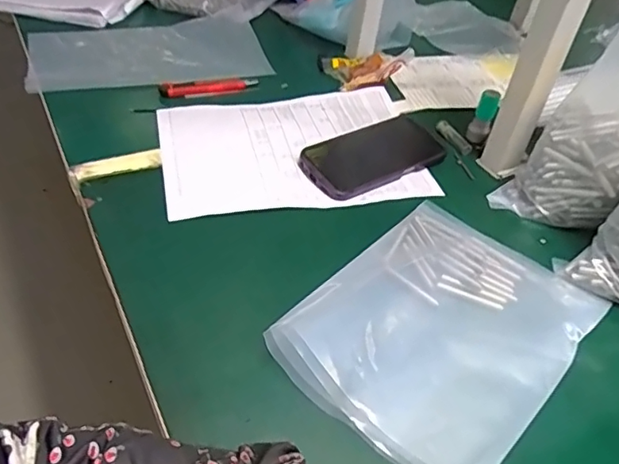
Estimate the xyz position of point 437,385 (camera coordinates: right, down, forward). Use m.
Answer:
(0.095, 0.116, 0.415)

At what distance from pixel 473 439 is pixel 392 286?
0.146 metres

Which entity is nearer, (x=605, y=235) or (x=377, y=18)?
(x=605, y=235)

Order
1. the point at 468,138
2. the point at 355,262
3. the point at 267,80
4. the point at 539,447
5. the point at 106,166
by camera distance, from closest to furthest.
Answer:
the point at 539,447 < the point at 355,262 < the point at 106,166 < the point at 468,138 < the point at 267,80

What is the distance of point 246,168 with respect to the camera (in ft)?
1.977

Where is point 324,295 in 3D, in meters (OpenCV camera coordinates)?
(0.012, 0.053, 0.452)

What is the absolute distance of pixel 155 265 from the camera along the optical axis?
56.8 centimetres

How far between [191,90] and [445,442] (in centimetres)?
55.3

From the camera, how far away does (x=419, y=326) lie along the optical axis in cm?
45.9

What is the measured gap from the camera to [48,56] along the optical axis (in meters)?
0.818

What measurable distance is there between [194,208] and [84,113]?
12.55 inches

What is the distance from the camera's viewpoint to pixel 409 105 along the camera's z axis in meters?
0.766

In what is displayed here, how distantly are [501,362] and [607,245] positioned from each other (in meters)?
0.167

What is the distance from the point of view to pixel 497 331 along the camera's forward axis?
1.544ft

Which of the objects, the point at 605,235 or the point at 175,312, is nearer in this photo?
the point at 605,235

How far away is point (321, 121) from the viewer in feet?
2.308

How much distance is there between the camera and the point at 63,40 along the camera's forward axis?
84.8 cm

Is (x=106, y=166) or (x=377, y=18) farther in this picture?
(x=377, y=18)

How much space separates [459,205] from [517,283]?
0.414 feet

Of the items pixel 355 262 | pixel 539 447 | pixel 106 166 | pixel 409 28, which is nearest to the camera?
pixel 539 447

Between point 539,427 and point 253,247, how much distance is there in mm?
316

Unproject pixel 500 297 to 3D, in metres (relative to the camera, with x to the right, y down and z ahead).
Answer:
(0.167, 0.059, 0.500)

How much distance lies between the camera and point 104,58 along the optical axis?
2.649 feet
